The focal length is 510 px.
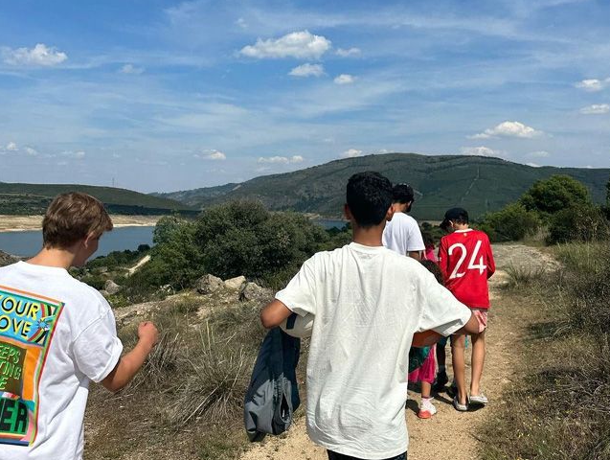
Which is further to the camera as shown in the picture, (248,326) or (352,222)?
(248,326)

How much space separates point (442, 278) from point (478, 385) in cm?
127

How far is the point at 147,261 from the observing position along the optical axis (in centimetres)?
4463

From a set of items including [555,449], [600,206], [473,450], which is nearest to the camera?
[555,449]

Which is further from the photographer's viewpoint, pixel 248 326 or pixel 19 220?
pixel 19 220

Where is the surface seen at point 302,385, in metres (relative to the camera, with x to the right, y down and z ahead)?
(-0.03, 1.76, 5.79)

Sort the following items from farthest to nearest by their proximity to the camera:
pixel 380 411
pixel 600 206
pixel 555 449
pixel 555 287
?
pixel 600 206, pixel 555 287, pixel 555 449, pixel 380 411

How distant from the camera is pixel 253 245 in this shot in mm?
24852

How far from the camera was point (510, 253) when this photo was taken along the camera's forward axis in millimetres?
15891

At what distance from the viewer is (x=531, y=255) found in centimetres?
1509

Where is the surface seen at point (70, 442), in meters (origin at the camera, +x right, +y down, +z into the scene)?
(-0.87, 0.79, 1.92)

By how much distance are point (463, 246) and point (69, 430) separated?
11.7 ft

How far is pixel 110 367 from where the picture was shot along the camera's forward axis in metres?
1.93

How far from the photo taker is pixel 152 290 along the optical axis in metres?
19.2

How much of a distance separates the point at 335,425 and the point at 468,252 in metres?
2.84

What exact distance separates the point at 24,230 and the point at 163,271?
153 feet

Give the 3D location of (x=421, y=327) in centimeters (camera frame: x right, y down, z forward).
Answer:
(49, 41, 215)

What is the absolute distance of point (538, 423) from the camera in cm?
401

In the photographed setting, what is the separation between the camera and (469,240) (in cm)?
456

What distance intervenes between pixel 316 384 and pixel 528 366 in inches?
169

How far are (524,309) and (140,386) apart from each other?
6205 mm

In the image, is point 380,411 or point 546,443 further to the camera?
point 546,443

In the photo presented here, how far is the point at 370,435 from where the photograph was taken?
2.06 metres
